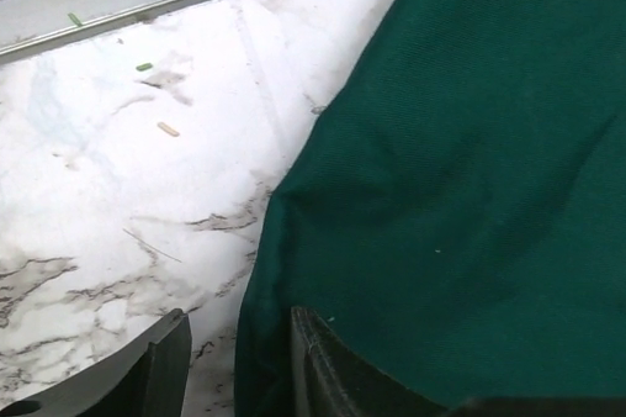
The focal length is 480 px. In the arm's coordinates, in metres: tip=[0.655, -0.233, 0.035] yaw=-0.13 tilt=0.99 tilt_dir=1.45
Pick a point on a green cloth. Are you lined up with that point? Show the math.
Green cloth: pixel (461, 209)
Where the gripper would land if it went straight down: (238, 319)
Gap right in the picture: about 0.068 m
Gap up in the picture: about 0.033 m
Picture right, in the arm's axes = (cos(yaw), sin(yaw)) = (cos(-0.13), sin(-0.13)) = (0.992, -0.130)
Picture up, in the arm's axes = (-sin(yaw), cos(yaw)) = (0.130, 0.992)
Move = gap right * picture right + gap up * picture up = 0.068 * (0.992, -0.130) + 0.033 * (0.130, 0.992) = (0.072, 0.024) m
Goal = tip + move = (0.655, -0.233) + (0.072, 0.024) = (0.727, -0.209) m
Length of the move = sqrt(0.072^2 + 0.024^2) = 0.076 m
Lined up (within 0.02 m)? 0.076 >= 0.02, so no
